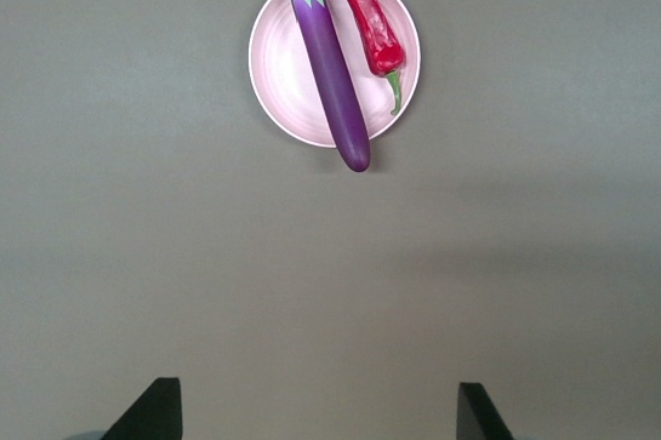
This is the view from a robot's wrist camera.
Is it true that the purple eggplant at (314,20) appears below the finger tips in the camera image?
No.
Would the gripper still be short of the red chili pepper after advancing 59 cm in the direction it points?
No.
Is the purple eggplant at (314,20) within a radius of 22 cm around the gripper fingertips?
No.
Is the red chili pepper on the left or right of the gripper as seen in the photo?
Right.
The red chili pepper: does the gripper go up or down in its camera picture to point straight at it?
Up.
